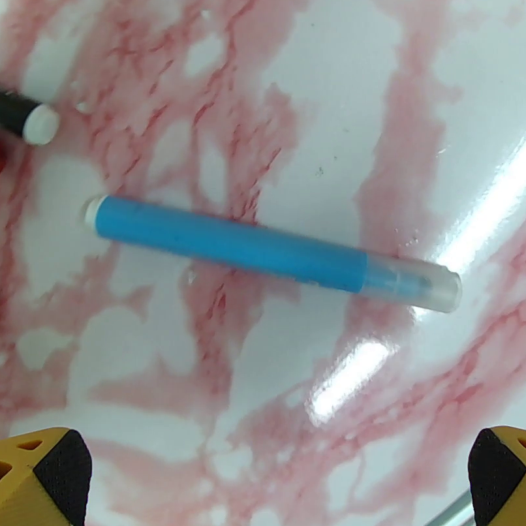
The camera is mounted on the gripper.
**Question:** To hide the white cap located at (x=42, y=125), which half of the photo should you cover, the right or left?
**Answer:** left

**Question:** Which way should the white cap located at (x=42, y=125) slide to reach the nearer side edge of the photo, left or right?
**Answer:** left

